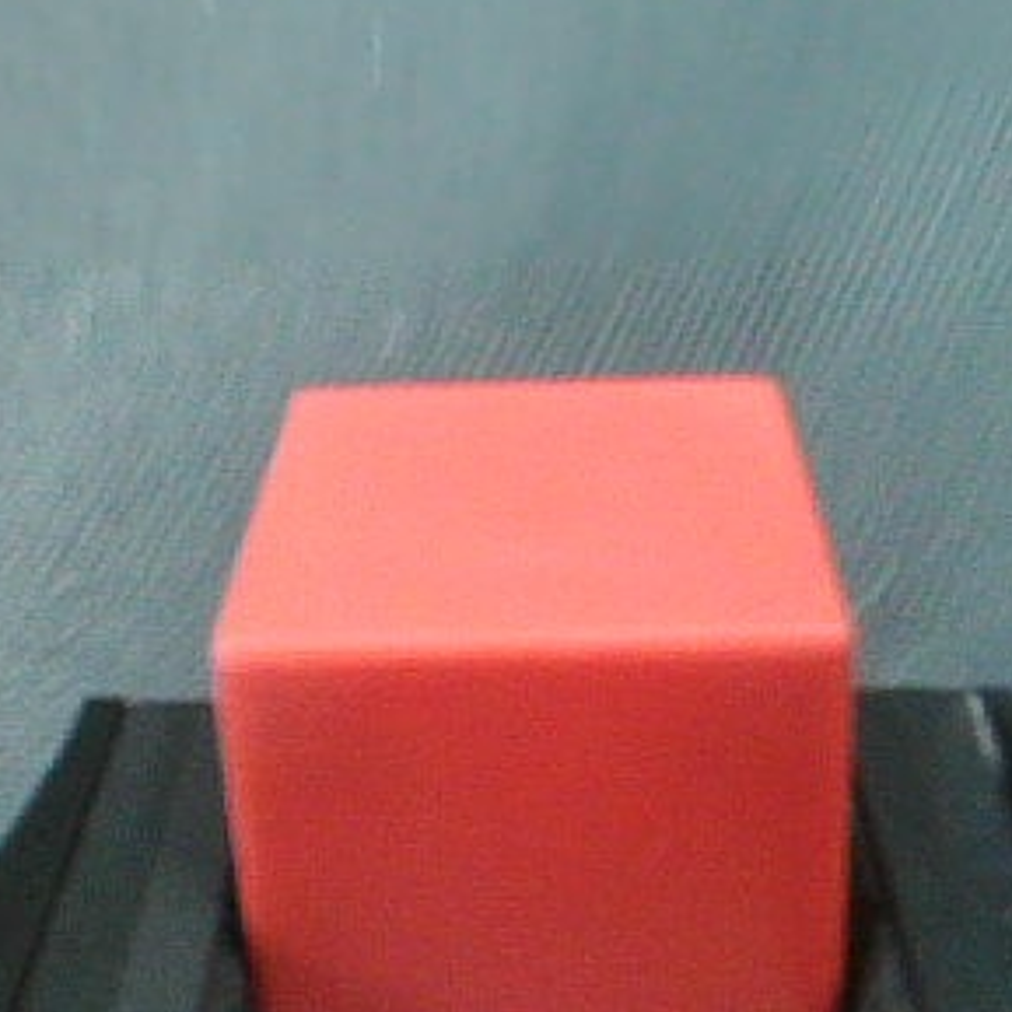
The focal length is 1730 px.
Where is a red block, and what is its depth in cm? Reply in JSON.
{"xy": [541, 635], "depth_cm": 9.5}
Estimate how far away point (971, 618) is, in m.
0.235
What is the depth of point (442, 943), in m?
0.101
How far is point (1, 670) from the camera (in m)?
0.238
